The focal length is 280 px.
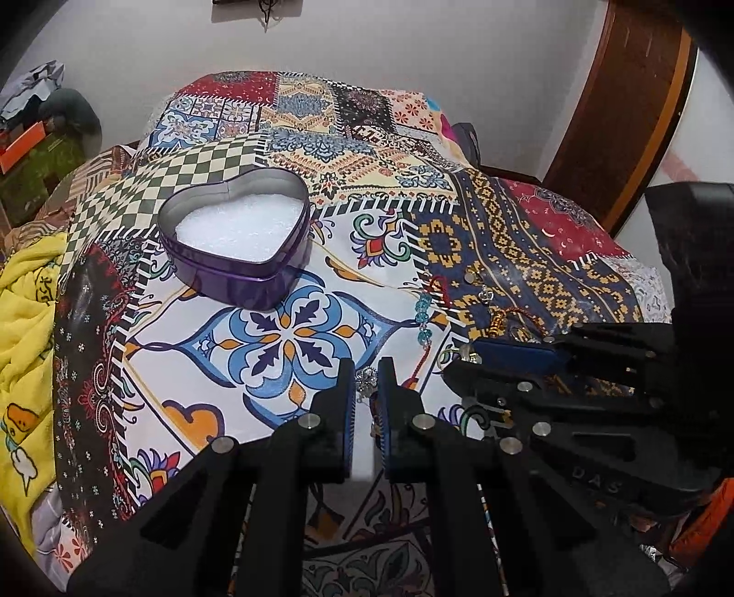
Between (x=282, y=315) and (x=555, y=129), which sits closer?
(x=282, y=315)

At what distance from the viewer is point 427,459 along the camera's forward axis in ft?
0.222

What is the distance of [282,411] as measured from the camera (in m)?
0.110

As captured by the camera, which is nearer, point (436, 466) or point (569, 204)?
point (436, 466)

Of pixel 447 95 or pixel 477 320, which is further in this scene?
pixel 447 95

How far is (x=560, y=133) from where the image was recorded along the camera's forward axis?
4.806 feet

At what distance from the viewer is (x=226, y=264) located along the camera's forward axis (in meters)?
0.124

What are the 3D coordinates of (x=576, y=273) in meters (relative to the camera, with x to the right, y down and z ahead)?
(0.189, -0.020, 0.204)

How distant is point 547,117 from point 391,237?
83.14 inches

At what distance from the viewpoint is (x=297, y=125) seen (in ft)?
1.567

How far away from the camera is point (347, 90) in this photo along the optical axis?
0.577 metres

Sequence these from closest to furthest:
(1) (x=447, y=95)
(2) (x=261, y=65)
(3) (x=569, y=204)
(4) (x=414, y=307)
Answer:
(4) (x=414, y=307), (3) (x=569, y=204), (2) (x=261, y=65), (1) (x=447, y=95)

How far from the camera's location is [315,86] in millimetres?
555

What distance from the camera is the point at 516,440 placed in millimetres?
65

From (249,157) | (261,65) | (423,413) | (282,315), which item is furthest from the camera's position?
(261,65)

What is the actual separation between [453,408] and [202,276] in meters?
0.150

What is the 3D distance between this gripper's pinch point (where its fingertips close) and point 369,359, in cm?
1.2

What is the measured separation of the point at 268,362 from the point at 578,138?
220.6 centimetres

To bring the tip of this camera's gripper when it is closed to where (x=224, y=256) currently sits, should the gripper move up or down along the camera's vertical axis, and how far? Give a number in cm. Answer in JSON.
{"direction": "up", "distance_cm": 5.6}

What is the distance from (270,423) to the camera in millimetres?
105

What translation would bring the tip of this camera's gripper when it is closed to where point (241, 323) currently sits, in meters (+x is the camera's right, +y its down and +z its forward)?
(-0.067, -0.020, 0.008)

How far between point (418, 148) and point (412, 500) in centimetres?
63.5

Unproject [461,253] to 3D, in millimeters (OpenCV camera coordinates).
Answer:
(77, -35, 224)

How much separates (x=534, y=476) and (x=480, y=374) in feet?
0.246

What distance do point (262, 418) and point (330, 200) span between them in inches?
6.40

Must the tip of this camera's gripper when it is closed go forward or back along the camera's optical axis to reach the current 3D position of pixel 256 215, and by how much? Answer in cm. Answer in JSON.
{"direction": "forward", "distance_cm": 3.2}

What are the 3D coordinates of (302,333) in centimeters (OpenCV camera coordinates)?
(-3.3, 1.9, 13.9)
